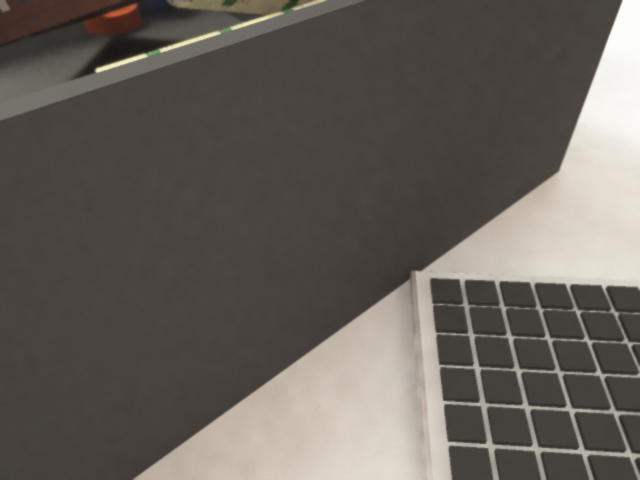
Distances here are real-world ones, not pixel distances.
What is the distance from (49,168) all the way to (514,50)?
0.213 meters

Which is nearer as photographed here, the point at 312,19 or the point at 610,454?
the point at 312,19

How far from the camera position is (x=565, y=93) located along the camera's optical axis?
12.22 inches

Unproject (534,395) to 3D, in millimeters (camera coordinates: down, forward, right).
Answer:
(70, 228, 97)

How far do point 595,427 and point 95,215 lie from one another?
0.705 feet

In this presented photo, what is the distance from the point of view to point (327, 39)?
0.533 ft

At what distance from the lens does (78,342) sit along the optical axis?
0.526ft

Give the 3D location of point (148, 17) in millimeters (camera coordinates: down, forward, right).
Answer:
(-272, 618, -210)

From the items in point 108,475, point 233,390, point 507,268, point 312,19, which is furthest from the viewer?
point 507,268

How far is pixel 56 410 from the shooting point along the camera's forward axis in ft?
0.556

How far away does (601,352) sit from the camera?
0.244 meters

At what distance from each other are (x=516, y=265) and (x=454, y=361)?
3.86 inches

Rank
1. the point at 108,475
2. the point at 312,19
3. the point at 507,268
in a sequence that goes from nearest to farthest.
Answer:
1. the point at 312,19
2. the point at 108,475
3. the point at 507,268

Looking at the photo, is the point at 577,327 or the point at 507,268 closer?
the point at 577,327

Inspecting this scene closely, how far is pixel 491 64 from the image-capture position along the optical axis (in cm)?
23.6

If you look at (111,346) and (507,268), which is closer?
(111,346)

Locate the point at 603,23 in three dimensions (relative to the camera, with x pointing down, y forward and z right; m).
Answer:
(-0.126, 0.293, 0.165)

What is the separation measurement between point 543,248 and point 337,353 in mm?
153

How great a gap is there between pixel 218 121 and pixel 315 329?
0.138m

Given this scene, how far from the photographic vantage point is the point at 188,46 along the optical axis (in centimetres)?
14.0

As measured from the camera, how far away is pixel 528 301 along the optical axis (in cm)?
26.7

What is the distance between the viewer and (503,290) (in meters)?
0.273

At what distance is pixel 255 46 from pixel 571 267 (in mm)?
247
